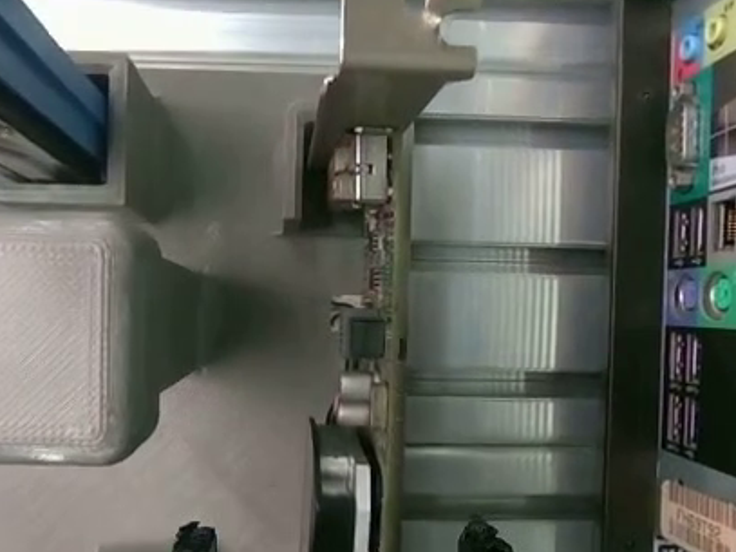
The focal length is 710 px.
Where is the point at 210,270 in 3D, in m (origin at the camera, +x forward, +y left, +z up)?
(0.215, 0.048, 0.002)

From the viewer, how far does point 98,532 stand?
20.8 cm

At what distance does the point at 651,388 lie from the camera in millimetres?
218

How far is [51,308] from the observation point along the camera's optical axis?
7.5 cm

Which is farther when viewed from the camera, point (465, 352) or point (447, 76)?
point (465, 352)

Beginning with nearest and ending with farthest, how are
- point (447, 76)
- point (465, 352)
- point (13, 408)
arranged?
point (13, 408), point (447, 76), point (465, 352)

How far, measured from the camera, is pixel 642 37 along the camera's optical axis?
222 mm

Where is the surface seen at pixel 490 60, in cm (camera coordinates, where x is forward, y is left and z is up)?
(23.4, -3.8, 6.8)

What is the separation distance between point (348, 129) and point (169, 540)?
14.2cm

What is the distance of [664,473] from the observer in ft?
0.70

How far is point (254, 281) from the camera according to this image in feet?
0.71

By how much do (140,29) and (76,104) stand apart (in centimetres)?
7.4

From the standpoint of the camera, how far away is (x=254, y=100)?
0.22 meters

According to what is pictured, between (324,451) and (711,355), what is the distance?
0.11 metres

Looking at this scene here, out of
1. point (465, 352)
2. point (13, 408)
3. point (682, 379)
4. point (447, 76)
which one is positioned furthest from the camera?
point (465, 352)

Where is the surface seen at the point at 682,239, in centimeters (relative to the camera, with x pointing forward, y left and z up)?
(21.2, -9.0, 1.0)

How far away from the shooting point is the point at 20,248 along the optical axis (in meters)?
0.08

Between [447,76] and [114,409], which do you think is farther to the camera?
[447,76]

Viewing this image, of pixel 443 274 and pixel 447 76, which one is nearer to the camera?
pixel 447 76

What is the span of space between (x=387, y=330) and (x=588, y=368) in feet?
0.37

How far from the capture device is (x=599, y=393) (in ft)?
0.76

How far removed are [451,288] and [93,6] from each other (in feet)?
0.47

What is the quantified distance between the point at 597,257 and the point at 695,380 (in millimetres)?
50
